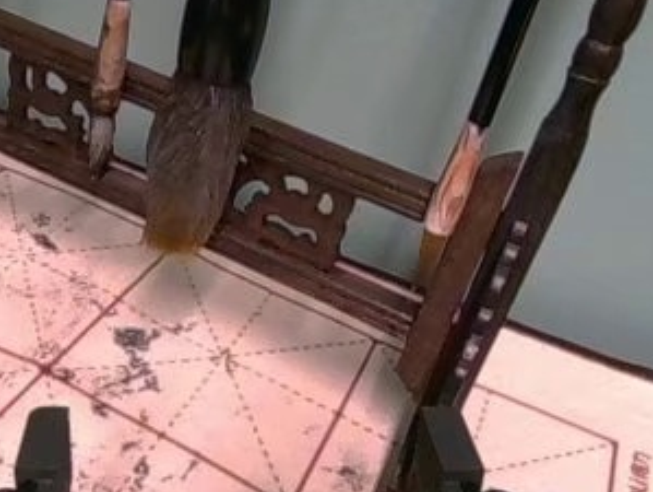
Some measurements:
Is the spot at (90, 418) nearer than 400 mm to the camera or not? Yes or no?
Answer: yes
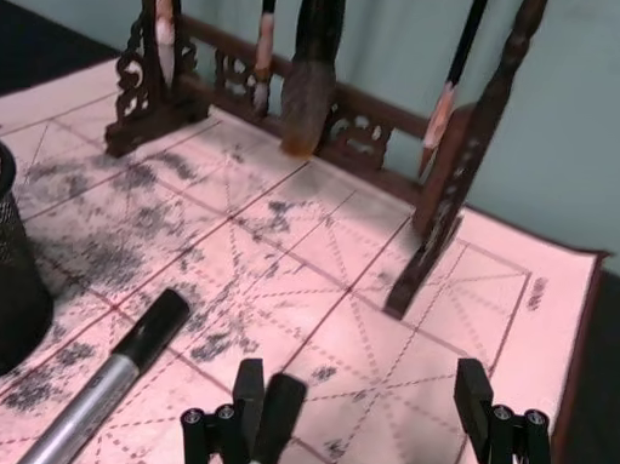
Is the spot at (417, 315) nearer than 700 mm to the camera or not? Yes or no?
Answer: yes
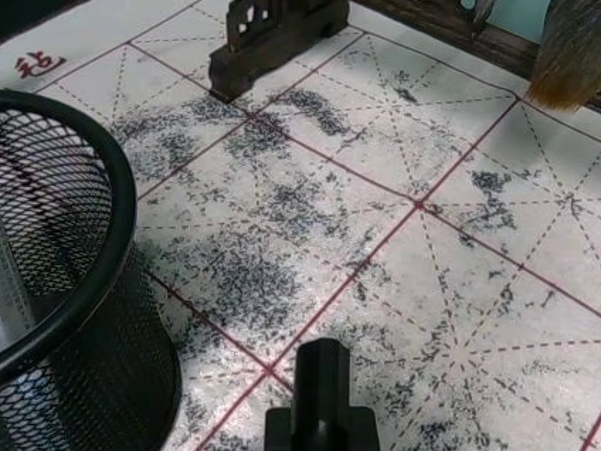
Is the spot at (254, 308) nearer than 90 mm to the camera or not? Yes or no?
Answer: no
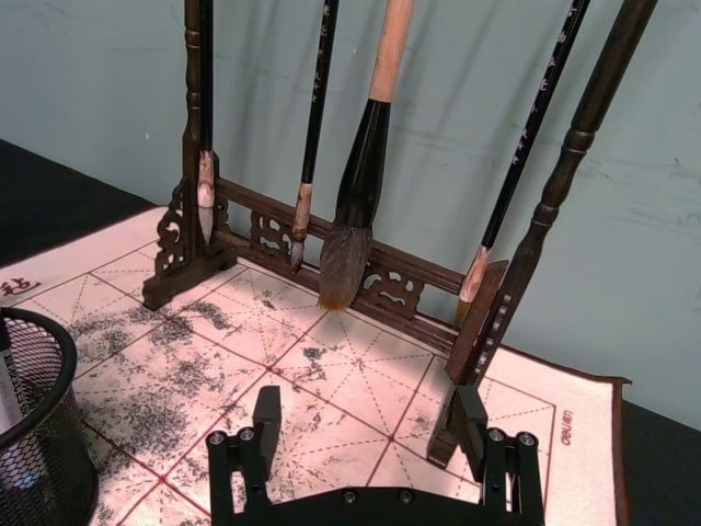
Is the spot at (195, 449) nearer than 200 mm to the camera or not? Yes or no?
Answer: no
